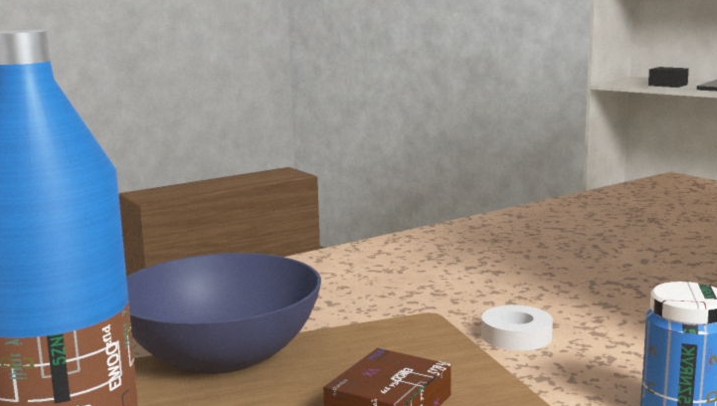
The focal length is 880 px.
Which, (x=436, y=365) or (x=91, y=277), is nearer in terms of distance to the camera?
(x=91, y=277)

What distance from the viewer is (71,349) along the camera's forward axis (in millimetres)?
474

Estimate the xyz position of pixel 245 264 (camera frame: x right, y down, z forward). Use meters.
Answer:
(-0.114, 0.062, 0.885)

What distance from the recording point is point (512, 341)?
2.646 feet

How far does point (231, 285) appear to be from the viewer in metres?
0.88

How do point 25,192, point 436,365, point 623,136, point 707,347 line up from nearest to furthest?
point 25,192
point 707,347
point 436,365
point 623,136

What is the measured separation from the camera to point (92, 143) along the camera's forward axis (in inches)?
19.02

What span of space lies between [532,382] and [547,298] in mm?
208

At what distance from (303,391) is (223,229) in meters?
1.86

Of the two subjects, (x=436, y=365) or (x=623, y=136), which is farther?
(x=623, y=136)

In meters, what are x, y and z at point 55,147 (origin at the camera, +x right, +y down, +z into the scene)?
(-0.158, -0.029, 0.460)

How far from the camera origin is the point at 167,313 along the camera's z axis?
2.785 ft

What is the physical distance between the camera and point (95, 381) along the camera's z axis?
48.7cm

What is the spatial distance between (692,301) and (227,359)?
0.37 m

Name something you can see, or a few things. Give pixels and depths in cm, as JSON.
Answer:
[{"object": "jar", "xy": [685, 356], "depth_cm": 63.4}, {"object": "box", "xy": [387, 393], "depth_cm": 66.6}, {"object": "bowl", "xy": [220, 301], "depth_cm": 87.7}]

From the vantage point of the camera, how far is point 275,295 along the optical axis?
2.844 ft

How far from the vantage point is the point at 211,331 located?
713 millimetres

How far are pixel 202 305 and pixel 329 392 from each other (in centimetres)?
23.8
